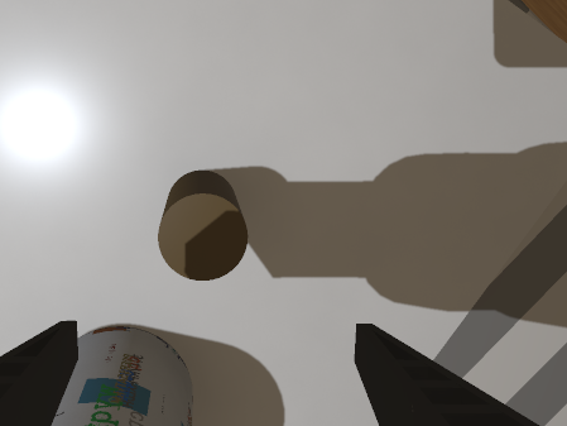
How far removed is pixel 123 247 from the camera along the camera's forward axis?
0.865 ft

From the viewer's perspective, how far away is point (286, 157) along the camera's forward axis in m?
0.266

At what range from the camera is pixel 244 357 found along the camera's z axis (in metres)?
0.286

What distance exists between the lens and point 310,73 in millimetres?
260

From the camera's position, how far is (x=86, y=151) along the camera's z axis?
251mm

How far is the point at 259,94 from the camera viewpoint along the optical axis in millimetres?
258

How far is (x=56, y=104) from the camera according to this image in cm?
24.4

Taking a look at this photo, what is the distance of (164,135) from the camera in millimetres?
255

